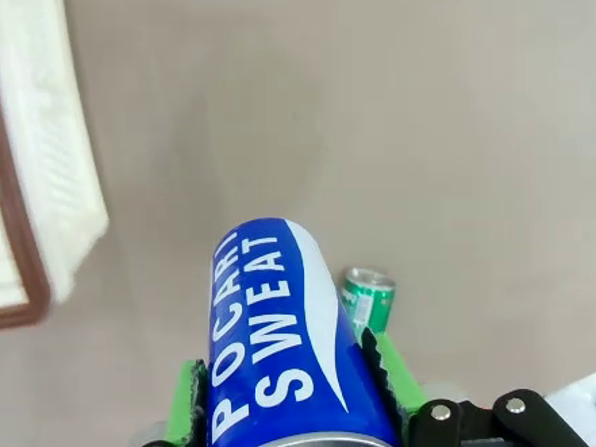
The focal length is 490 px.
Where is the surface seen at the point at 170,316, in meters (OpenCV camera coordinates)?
(-0.128, 0.095, 0.478)

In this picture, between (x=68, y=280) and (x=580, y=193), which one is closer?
(x=68, y=280)

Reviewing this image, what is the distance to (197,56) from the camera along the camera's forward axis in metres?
0.419

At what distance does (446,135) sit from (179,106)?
26.9 cm

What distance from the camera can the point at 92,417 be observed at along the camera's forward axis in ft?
1.605

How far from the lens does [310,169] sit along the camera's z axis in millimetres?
468

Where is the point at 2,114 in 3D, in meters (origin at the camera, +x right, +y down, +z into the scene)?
(-0.156, -0.059, 0.222)

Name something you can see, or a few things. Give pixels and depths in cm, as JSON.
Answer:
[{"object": "blue can", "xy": [283, 349], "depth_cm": 12.1}, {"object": "green can", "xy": [370, 296], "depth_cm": 46.4}, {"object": "Shopping basket", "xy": [14, 214], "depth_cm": 23.5}]

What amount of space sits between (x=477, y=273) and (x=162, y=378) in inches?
14.58

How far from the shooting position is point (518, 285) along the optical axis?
0.554 m

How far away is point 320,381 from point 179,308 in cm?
39.0

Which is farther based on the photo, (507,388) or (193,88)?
(507,388)

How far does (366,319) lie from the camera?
1.530ft

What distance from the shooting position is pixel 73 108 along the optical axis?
39.0 centimetres

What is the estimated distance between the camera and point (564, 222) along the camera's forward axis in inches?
21.51

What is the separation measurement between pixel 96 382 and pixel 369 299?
30.3cm

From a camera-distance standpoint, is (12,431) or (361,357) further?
(12,431)

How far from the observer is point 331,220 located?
1.593 feet
